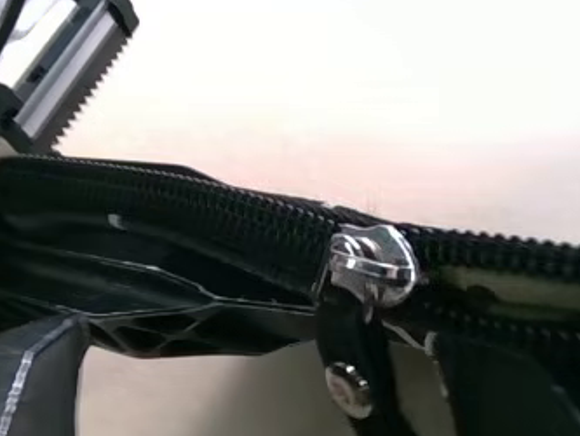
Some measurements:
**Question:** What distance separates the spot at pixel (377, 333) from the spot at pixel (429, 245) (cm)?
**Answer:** 1.3

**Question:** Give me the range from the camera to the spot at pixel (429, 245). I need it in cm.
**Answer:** 8.6

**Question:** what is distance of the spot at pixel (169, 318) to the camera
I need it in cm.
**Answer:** 11.2

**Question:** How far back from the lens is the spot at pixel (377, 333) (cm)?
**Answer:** 8.7

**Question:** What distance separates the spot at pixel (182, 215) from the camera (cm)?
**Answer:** 11.0

